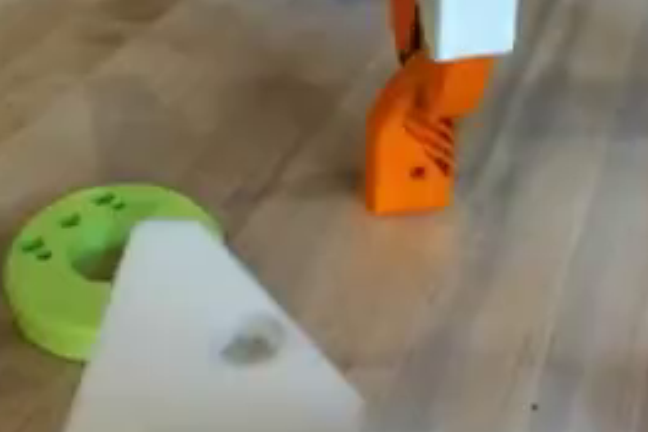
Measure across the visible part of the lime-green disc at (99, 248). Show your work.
Physical size ≈ 8.4 cm
Opposite edges: (18, 326), (163, 189)
Size in the image = √((163 − 18)² + (326 − 189)²) = 199 px
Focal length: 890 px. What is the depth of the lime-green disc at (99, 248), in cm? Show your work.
Depth = focal length × physical size / size in the image = 890 × 8.4 / 199 = 37.6 cm
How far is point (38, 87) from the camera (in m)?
0.50
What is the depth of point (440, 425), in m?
0.34
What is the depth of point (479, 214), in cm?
43.4
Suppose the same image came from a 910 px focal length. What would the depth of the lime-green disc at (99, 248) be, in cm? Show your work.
Depth = focal length × physical size / size in the image = 910 × 8.4 / 199 = 38.4 cm
